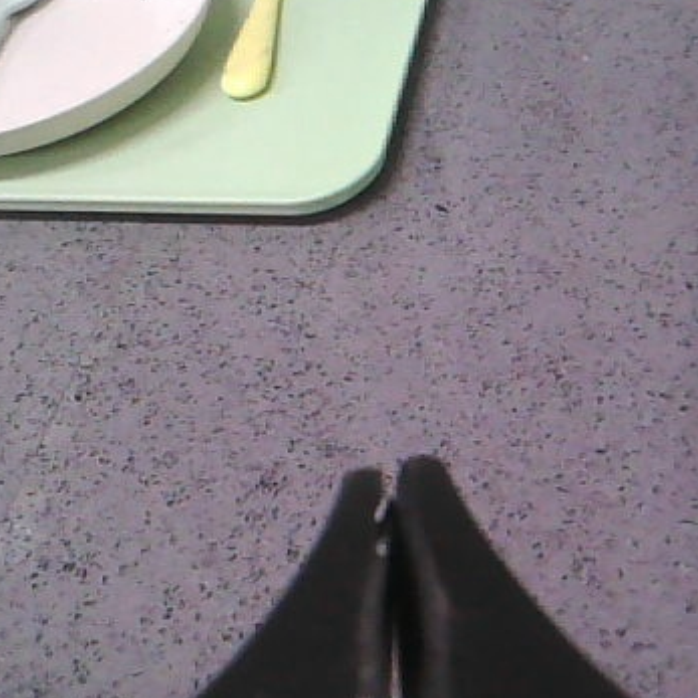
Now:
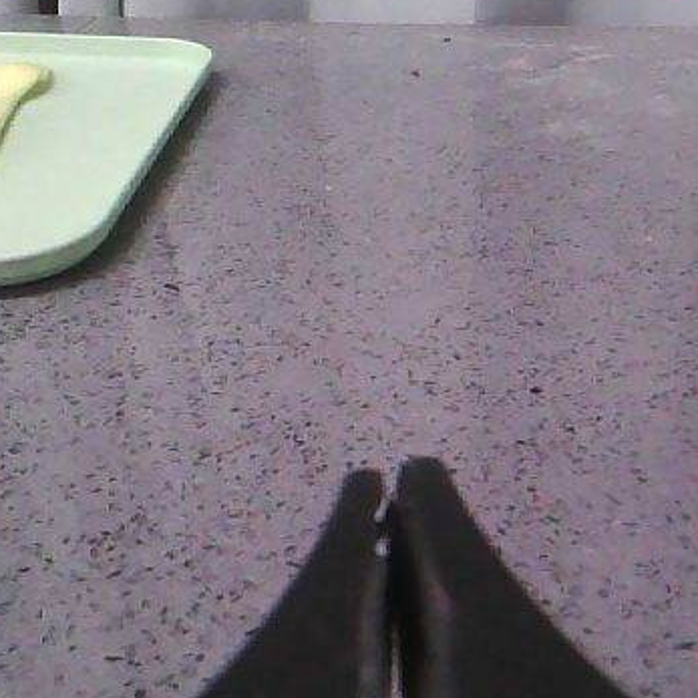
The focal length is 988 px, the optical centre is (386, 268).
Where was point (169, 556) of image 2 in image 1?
[472, 478]
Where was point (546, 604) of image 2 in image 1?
out of view
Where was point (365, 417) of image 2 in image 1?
[610, 351]
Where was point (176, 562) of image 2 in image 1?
[477, 483]
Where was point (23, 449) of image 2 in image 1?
[354, 378]
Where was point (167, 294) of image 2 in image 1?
[439, 217]
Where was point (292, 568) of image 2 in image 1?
[561, 493]
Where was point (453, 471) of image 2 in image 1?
[685, 408]
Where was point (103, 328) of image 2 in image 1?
[394, 256]
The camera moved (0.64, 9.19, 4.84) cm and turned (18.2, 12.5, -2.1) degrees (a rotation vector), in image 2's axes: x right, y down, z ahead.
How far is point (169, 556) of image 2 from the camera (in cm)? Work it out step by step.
Match in image 1: (472, 478)
Lens distortion: small
With the camera's turn undone = (472, 478) rotated by (-18.2, -12.5, 2.1) degrees = (235, 846)
Disparity in y = 846 - 556 = 290 px
Pixels from centre = 846 - 268 = 578 px
Depth = (focal length * move down - pixels from centre * move ahead) / disparity = (988 * 9.19 - 578 * 4.84) / 290 = (9079.72 - 2797.52) / 290 = 6282.2 / 290 = 21.7 cm
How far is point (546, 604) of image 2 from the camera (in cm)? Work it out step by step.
Match in image 1: out of view, so can't triangulate
Depth ~ 20.6 cm
